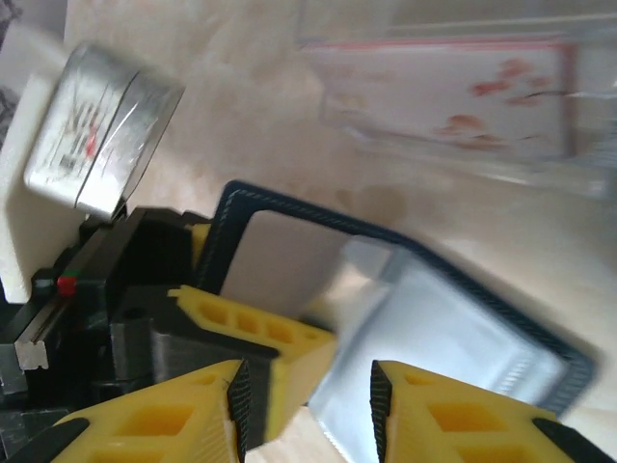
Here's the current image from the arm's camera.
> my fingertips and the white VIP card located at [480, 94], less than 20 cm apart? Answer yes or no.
Yes.
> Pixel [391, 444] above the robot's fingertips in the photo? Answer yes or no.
No.
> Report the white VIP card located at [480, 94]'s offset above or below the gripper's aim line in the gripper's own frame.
Up by 6.2 cm.
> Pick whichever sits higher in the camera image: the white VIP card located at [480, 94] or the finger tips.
The white VIP card located at [480, 94].
